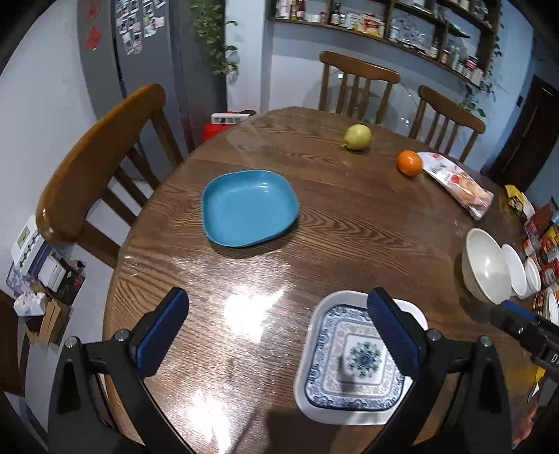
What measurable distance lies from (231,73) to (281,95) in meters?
0.392

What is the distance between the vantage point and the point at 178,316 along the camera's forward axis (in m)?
0.093

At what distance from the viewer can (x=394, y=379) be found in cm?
17.5

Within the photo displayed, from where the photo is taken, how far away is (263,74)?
107.5 centimetres

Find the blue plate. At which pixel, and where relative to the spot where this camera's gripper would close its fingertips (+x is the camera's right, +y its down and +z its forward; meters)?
(250, 208), offset (-0.045, -0.065, 0.181)

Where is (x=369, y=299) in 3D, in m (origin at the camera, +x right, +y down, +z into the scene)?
(0.049, 0.040, 0.109)

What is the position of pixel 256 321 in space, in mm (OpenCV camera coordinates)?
(-27, 104, 223)

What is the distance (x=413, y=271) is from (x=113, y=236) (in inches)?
61.77

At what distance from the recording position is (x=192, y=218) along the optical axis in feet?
0.989

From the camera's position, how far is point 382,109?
3.128ft

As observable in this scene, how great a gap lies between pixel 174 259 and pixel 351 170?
350 mm

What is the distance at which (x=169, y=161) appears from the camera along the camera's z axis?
512mm

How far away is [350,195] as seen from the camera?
353 mm

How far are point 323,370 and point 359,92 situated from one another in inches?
51.13

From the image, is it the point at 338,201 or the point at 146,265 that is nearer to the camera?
the point at 146,265

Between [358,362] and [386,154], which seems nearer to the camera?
[358,362]

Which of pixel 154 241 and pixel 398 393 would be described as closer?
pixel 398 393

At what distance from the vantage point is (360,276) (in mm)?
265
